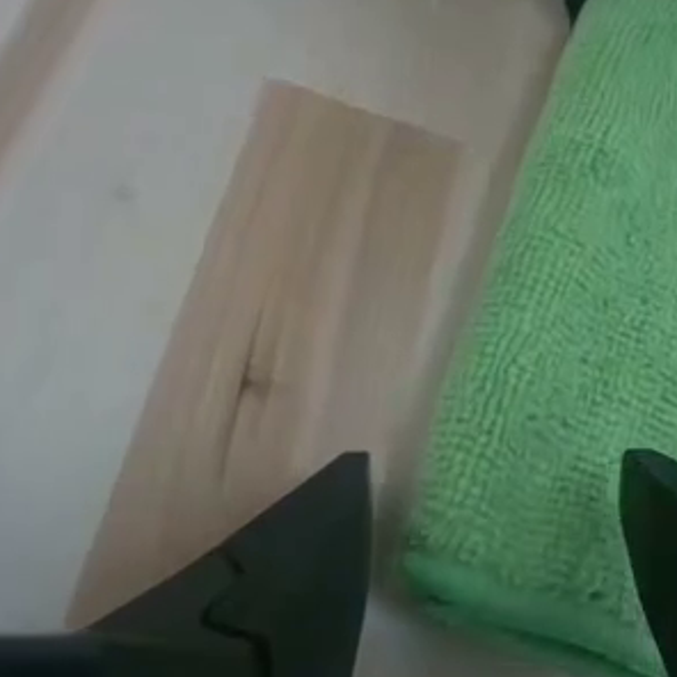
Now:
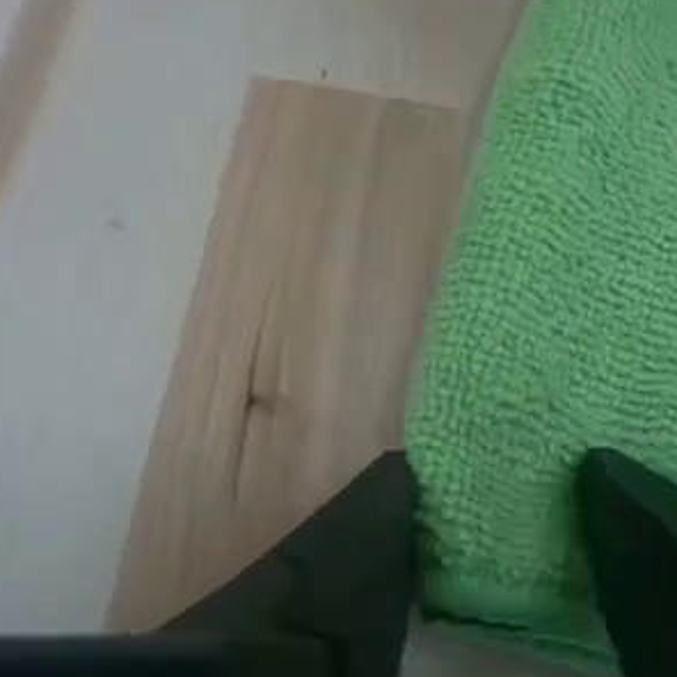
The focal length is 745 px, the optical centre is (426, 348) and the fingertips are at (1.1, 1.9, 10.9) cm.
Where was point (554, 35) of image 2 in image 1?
[594, 108]
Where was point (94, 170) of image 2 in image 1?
[108, 141]
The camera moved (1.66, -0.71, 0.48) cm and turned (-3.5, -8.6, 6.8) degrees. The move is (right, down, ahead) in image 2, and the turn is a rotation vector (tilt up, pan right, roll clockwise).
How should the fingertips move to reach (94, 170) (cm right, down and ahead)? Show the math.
Match in image 1: (108, 141)
Lens distortion: small
Corrected for the turn = (108, 141) rotated by (3.5, 8.6, -6.8) degrees = (205, 135)
Shift in x = 205 - 94 = 111 px
Pixels from centre = 205 - 426 = -221 px
Depth = (focal length * move right - pixels from centre * move ahead) / shift = (745 * 1.66 - (-221) * 0.48) / 111 = (1236.7 - (-106.08)) / 111 = 1342.78 / 111 = 12.1 cm
Right of the camera = (x - centre x) * depth / focal length = (94 - 426) * 12.1 / 745 = -5.4 cm
Down from the camera = (y - centre y) * depth / focal length = (170 - 348) * 12.1 / 745 = -2.9 cm
Offset = (right, down, depth) - fingertips = (-5.4, -2.9, 12.1) - (1.1, 1.9, 10.9) = (-6.5, -4.8, 1.2) cm
If I closed now, would that point be between the fingertips? no
